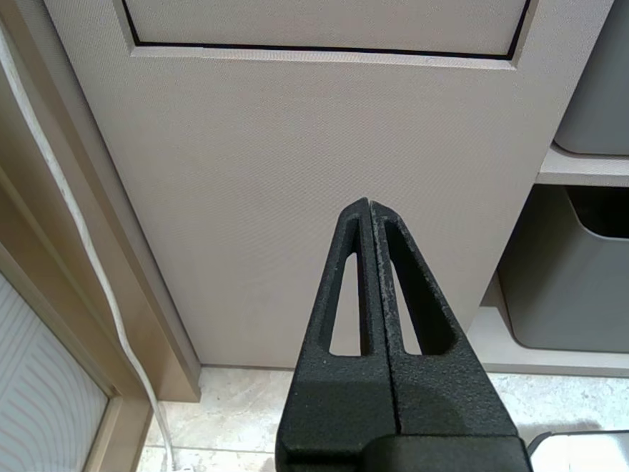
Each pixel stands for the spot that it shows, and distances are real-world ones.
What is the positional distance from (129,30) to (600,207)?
817 millimetres

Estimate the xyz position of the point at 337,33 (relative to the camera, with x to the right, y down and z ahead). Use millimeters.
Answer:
(18, -160, 367)

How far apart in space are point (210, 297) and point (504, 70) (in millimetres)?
453

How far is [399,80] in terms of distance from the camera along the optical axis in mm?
377

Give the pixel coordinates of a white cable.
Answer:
(53, 166)

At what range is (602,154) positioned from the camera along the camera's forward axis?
18.25 inches

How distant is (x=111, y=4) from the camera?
0.343 m

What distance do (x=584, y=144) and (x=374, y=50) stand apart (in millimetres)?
241

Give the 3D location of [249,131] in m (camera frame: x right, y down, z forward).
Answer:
(-0.058, -0.094, 0.423)

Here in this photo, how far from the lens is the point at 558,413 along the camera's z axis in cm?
75.1

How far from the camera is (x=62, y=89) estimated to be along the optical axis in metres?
0.372

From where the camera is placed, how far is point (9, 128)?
37.4cm

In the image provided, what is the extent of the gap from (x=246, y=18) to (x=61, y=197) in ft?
0.762

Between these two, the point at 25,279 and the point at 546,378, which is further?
the point at 546,378

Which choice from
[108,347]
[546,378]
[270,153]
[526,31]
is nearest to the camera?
[526,31]

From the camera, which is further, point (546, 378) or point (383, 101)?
point (546, 378)

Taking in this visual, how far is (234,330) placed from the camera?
27.69 inches

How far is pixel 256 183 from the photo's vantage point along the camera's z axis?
0.471 metres
